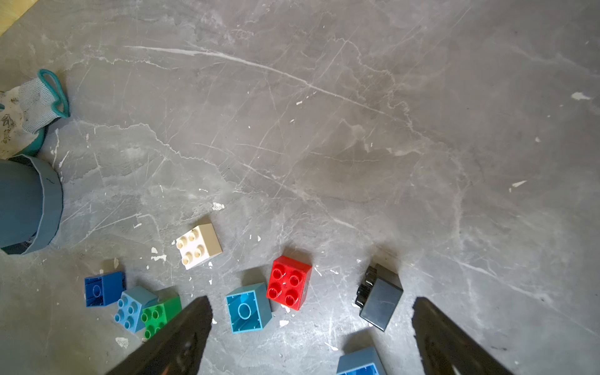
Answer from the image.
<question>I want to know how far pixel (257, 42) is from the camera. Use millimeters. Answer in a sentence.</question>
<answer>Pixel (257, 42) sits 228 millimeters from the camera.</answer>
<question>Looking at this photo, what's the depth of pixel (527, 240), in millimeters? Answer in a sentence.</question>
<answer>By my estimate, pixel (527, 240) is 155 millimeters from the camera.</answer>
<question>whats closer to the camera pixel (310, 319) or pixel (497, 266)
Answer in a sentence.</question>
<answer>Of the two, pixel (310, 319) and pixel (497, 266), the one nearest the camera is pixel (497, 266).</answer>
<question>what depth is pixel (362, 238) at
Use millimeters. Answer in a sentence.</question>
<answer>The photo places pixel (362, 238) at a depth of 187 millimeters.</answer>
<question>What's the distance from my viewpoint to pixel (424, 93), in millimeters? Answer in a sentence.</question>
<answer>Pixel (424, 93) sits 180 millimeters from the camera.</answer>
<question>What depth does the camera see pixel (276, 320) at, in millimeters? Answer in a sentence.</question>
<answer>From the lens, pixel (276, 320) is about 206 millimeters away.</answer>
